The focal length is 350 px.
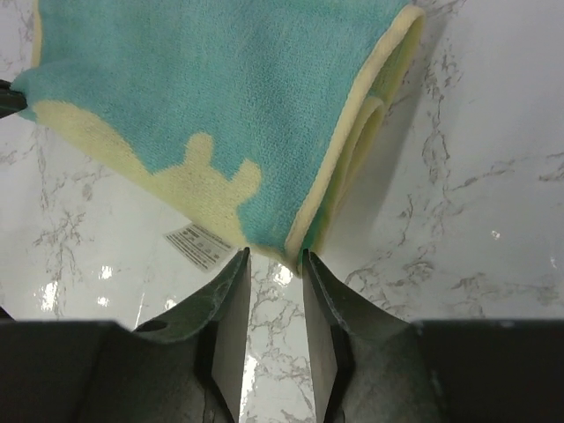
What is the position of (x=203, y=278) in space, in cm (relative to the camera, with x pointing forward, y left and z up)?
(22.3, 5.0, -4.3)

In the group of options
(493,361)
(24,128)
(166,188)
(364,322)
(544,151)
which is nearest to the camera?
(493,361)

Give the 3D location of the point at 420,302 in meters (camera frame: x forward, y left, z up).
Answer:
(0.162, -0.066, -0.043)

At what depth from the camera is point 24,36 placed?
29.0 cm

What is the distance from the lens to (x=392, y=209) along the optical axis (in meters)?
0.165

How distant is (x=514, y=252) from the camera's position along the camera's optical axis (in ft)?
0.470

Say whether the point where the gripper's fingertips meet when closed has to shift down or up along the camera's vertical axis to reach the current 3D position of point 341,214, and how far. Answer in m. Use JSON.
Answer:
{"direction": "up", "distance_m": 0.020}

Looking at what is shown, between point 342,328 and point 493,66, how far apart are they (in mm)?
133

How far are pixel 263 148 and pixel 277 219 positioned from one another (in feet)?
0.106

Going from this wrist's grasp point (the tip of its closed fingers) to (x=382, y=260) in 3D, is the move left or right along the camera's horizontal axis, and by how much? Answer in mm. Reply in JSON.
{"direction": "right", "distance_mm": 52}

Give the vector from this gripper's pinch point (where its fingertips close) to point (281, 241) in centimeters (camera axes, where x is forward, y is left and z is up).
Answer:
(0.1, -0.2, 0.8)

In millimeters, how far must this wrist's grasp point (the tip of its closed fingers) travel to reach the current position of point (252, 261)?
58

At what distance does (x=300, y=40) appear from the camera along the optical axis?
0.150 meters

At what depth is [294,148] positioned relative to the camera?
0.485 feet

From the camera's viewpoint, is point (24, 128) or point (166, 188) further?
point (24, 128)

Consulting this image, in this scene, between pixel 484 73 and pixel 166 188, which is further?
pixel 166 188

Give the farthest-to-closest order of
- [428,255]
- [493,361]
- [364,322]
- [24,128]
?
[24,128] → [428,255] → [364,322] → [493,361]

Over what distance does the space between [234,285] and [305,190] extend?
0.186 feet

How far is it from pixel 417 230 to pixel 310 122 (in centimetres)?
7.1

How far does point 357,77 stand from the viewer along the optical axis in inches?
5.31

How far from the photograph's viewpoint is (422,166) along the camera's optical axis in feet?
0.515

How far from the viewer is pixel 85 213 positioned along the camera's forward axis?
27.3cm

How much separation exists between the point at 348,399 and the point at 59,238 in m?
0.308

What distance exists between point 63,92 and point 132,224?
0.311 ft

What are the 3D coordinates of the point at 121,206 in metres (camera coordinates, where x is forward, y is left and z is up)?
(0.253, 0.117, 0.004)

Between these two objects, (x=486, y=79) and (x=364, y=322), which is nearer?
(x=364, y=322)

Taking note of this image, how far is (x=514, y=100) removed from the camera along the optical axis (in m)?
0.139
